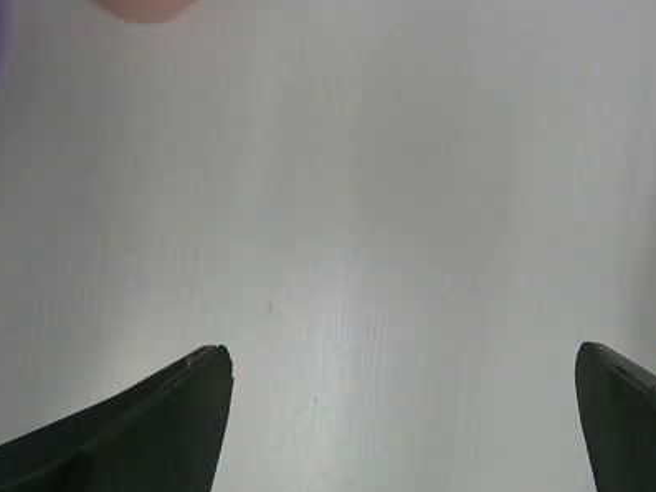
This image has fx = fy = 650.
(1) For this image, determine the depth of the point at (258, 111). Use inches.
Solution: 15.2 in
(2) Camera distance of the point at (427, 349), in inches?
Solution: 17.1 in
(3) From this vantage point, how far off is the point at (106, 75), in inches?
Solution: 14.1 in
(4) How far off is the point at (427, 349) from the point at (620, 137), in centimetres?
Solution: 22.7 cm
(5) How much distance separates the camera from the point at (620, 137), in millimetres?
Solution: 483 mm
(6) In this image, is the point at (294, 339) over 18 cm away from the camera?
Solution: Yes
